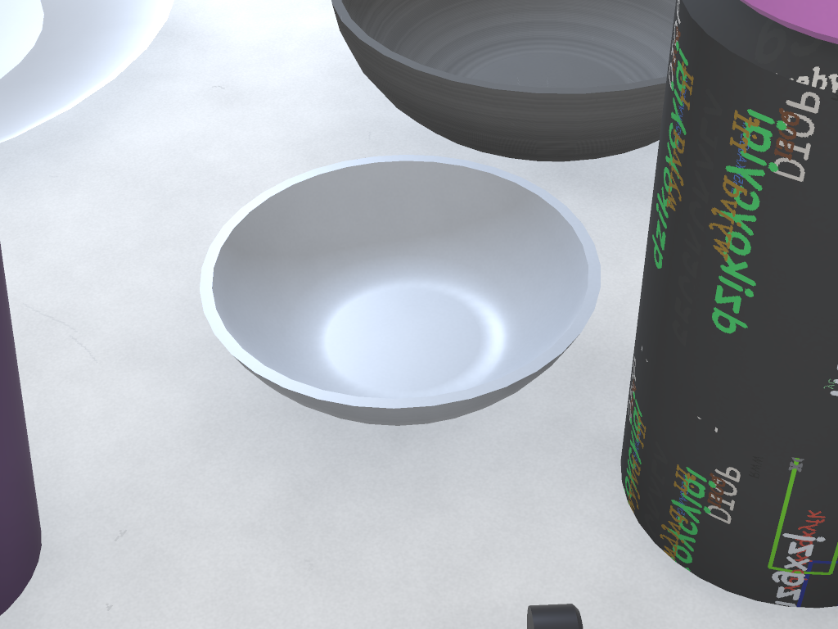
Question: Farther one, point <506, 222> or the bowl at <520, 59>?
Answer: bowl at <520, 59>

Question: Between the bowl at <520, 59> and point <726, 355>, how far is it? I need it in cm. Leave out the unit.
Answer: 22.8

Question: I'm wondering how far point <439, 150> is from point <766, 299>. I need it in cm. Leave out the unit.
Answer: 19.9

